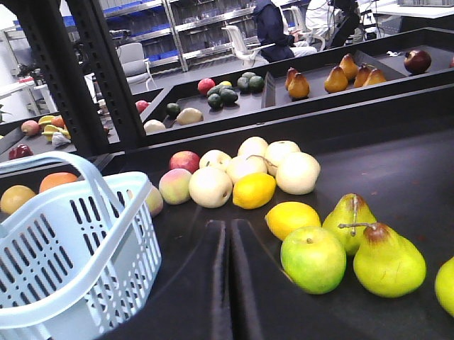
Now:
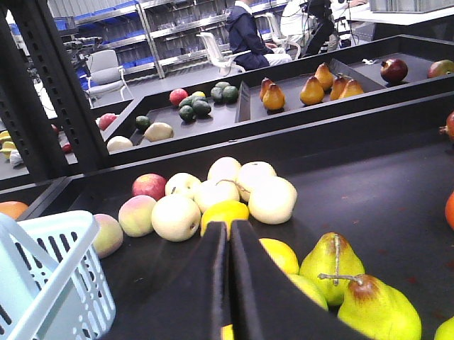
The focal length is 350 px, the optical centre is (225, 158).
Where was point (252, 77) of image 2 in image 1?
[277, 68]
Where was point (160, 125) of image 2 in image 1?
[191, 110]
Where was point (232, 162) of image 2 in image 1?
[260, 141]
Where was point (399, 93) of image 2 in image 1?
[421, 81]
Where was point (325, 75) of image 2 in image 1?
[349, 65]
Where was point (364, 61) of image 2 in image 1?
[388, 53]
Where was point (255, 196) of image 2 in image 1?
[282, 169]
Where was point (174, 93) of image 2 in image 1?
[202, 82]
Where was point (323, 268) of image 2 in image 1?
[342, 222]
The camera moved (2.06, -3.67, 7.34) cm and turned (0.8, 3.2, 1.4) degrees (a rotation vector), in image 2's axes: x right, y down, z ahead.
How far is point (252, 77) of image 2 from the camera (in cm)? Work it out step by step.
In image 1: (277, 68)
Lens distortion: small
Corrected for the turn = (277, 68) rotated by (-0.8, -3.2, -1.4) degrees = (255, 73)
Disparity in y = 73 - 77 = -4 px, too small to triangulate
Estimated depth ≈ 154.9 cm
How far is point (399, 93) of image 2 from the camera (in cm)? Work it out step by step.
In image 1: (421, 81)
Lens distortion: small
Corrected for the turn = (421, 81) rotated by (-0.8, -3.2, -1.4) degrees = (394, 84)
Disparity in y = 84 - 93 = -9 px, too small to triangulate
Estimated depth ≈ 87.1 cm
